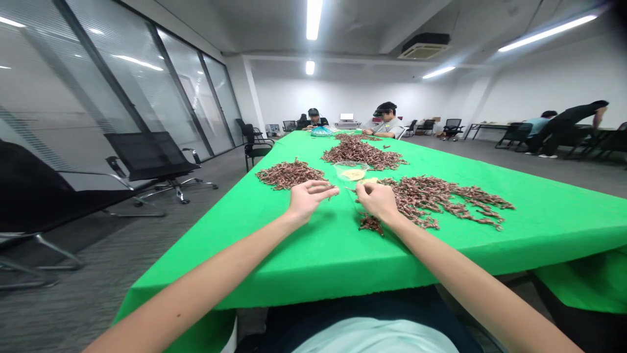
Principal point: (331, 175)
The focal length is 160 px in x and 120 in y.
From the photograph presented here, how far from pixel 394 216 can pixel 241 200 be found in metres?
0.425

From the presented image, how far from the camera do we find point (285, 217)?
28.9cm

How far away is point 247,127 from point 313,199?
2439 mm

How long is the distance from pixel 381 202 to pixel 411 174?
41.8 centimetres

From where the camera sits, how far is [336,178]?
62.2 centimetres

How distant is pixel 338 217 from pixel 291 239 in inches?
5.02

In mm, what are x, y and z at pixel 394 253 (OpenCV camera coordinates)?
(115, 187, 281)

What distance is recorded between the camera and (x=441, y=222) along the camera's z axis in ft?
1.213

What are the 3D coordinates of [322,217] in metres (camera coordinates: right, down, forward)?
(-0.020, 0.138, 0.389)

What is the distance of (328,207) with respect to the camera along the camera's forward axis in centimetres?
43.5

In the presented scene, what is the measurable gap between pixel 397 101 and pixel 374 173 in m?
7.957

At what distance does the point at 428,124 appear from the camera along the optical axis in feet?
25.186

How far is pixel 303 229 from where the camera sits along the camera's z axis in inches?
13.47

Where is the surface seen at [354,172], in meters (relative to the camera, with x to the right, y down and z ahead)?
(0.101, -0.020, 0.641)

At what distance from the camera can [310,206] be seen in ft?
1.012

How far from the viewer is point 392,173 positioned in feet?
2.185

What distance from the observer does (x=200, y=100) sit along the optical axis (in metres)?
5.464
